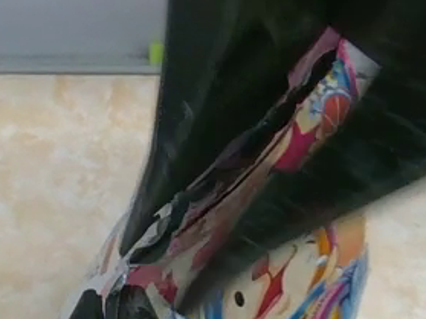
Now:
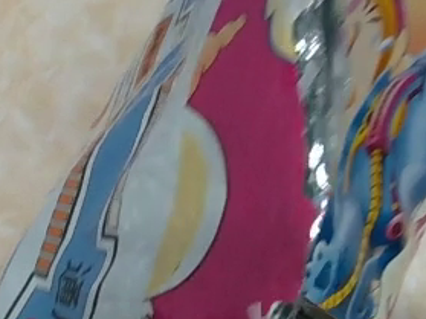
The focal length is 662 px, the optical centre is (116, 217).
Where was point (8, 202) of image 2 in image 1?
out of view
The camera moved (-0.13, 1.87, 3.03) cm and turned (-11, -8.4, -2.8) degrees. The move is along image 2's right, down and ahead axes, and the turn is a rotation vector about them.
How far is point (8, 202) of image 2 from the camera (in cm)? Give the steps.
Same point in image 1: out of view, so can't triangulate
Estimated depth ≈ 45.9 cm
